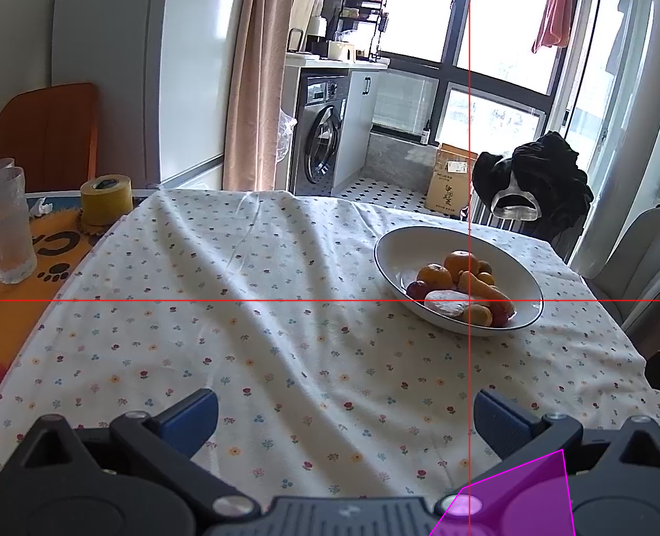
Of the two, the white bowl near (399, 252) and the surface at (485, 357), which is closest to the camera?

surface at (485, 357)

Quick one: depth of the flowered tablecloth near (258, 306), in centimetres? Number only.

37.7

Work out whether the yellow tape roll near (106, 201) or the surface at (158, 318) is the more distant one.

yellow tape roll near (106, 201)

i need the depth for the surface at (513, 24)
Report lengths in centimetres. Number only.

215.0

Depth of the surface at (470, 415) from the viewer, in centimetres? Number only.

30.2

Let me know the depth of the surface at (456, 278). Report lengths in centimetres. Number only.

45.8

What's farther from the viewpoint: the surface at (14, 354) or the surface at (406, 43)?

surface at (406, 43)

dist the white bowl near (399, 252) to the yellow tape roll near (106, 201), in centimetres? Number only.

41.0

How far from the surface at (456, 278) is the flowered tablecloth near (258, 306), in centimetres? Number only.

23.9

